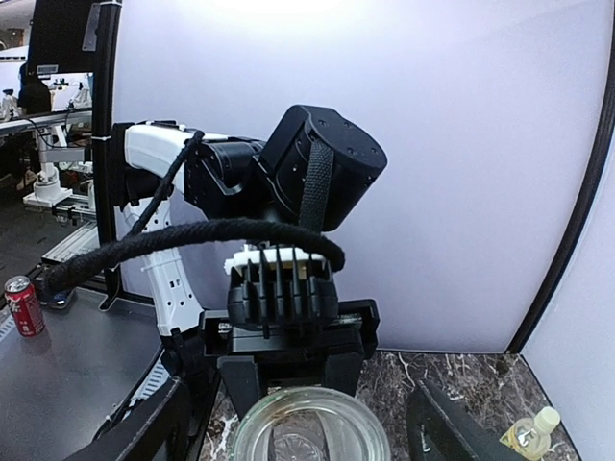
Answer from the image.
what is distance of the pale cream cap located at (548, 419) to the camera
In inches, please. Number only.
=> 10.3
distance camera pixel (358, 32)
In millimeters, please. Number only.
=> 459
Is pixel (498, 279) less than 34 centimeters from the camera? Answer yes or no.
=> No.
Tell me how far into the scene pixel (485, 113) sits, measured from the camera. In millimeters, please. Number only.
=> 503
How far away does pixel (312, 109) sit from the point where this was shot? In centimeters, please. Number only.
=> 19.6
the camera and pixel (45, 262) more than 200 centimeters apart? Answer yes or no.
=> No.
